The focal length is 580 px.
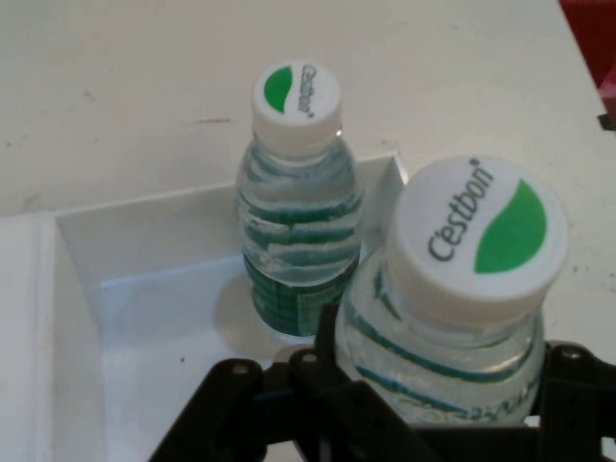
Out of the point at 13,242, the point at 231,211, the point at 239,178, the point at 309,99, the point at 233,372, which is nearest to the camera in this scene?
the point at 233,372

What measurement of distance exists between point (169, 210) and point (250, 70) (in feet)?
0.653

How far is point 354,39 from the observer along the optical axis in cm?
50.5

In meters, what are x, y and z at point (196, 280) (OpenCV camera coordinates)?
(-0.073, 0.033, 0.380)

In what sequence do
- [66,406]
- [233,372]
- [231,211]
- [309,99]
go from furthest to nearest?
1. [231,211]
2. [66,406]
3. [309,99]
4. [233,372]

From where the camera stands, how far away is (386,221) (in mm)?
379

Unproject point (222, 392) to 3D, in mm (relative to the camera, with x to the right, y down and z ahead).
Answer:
(-18, 34, 123)

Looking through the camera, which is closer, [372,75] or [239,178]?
[239,178]

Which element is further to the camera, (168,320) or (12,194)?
(12,194)

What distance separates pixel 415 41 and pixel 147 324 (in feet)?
1.060

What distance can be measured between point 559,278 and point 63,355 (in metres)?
0.298

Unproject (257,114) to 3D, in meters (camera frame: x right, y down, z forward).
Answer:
(-0.018, -0.040, 0.201)

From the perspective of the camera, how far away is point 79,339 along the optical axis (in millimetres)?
318

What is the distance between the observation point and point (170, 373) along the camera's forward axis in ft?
1.140

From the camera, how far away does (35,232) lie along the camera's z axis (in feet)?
1.023

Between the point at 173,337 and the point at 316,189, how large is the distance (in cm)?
17.8

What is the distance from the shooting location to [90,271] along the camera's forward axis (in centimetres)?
35.9

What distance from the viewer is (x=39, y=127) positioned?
1.501 feet

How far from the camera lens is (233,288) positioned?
0.376 meters

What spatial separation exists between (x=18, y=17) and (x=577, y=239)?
0.504m

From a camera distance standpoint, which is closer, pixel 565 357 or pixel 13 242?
pixel 565 357

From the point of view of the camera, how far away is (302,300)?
28.3 centimetres

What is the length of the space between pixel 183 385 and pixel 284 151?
0.630 feet
